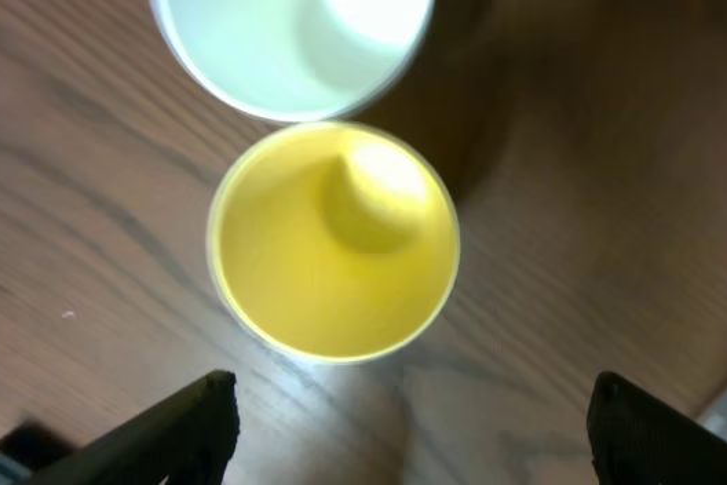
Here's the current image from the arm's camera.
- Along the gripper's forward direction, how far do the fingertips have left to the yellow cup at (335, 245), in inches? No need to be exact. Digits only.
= 4
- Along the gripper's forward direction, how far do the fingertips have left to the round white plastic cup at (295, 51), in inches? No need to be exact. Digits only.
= 5
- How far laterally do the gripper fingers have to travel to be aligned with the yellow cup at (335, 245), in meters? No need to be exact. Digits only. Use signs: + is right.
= -0.03
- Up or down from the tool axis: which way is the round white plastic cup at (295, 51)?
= up
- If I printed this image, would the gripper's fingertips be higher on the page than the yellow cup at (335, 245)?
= no
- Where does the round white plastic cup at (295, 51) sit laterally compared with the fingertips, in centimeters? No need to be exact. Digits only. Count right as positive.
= -5
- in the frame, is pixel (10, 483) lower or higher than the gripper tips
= lower
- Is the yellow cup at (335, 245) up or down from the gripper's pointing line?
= down
